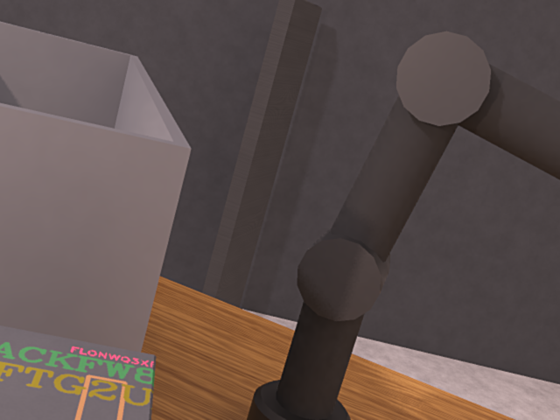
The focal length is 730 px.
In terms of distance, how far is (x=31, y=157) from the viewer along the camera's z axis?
288mm

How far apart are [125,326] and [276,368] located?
0.333 meters

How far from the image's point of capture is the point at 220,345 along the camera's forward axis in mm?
650

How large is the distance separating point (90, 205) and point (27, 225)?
0.026 meters

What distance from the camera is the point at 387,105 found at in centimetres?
268.9

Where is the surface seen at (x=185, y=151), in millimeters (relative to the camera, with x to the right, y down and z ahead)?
(-39, -24, 303)

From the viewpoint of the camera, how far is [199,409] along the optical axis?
1.753ft

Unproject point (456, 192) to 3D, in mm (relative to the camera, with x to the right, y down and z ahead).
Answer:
(673, -68, 2786)

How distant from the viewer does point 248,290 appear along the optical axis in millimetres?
2842

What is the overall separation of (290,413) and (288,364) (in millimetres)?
33

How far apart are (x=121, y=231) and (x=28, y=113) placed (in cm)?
6.1

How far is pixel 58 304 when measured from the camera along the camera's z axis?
12.16 inches

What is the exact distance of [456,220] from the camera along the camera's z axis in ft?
9.235

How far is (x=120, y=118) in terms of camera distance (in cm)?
63.3

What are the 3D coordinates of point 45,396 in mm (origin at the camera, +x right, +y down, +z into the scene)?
(-67, 54, 209)

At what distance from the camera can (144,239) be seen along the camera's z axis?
0.310 metres

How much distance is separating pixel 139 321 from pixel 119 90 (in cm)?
39.6

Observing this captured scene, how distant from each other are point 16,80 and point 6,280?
39.6 cm
